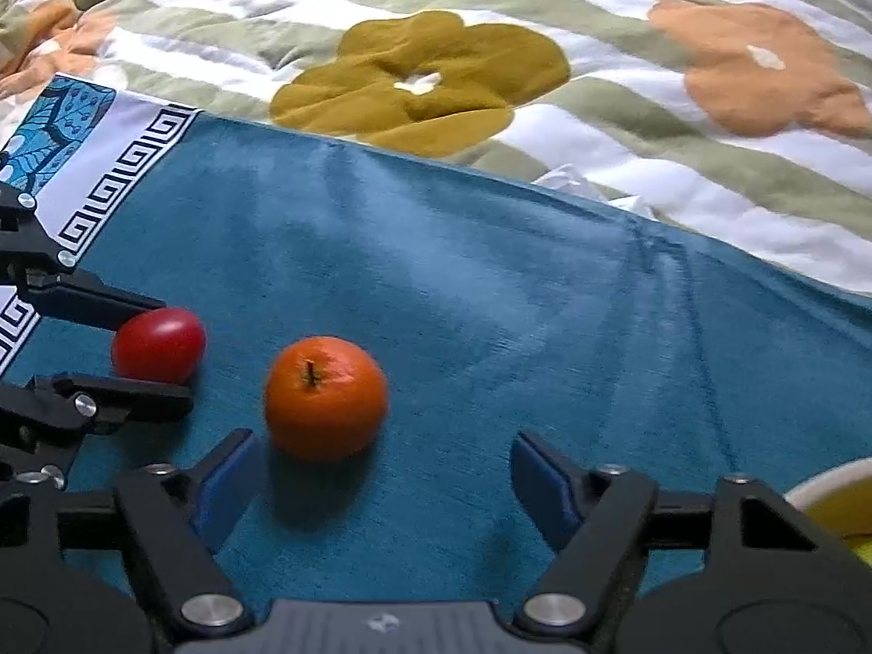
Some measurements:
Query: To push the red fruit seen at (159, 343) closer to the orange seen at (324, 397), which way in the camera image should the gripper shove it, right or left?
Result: right
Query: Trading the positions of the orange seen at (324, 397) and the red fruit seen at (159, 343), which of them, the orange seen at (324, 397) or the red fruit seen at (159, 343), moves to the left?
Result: the orange
